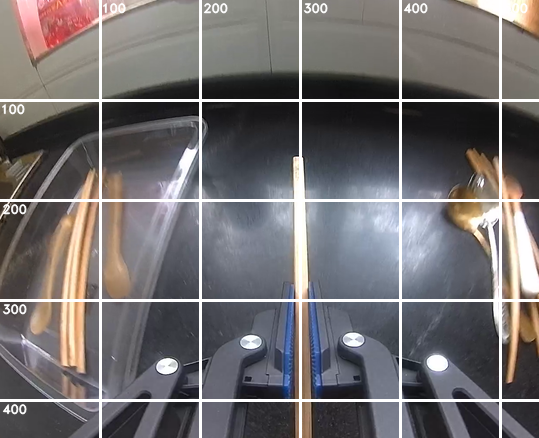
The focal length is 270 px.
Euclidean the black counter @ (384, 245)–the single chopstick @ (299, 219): 0.09m
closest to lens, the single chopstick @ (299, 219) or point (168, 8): the single chopstick @ (299, 219)
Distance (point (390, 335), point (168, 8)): 0.42m
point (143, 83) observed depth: 0.35m
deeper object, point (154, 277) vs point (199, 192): point (199, 192)
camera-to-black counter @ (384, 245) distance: 0.20m
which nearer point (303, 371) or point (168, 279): point (303, 371)
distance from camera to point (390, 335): 0.16m
